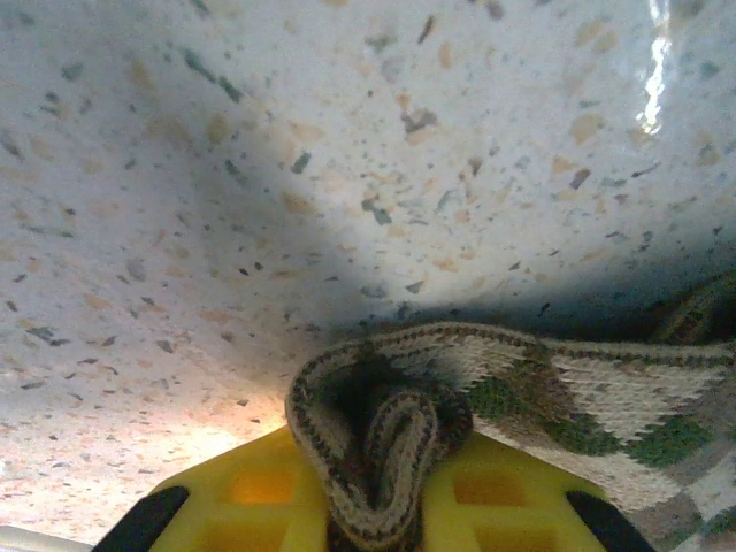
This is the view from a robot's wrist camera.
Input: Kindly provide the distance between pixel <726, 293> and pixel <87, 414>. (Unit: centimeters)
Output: Approximately 11.8 centimetres
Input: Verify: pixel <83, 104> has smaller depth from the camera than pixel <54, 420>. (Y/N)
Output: Y
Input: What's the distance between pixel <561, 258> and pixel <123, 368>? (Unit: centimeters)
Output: Approximately 7.6 centimetres
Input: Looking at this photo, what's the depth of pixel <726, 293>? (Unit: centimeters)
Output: Approximately 7.0 centimetres
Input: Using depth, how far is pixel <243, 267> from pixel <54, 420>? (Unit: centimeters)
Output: Approximately 6.2 centimetres
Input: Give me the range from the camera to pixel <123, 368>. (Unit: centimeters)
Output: Approximately 7.9 centimetres
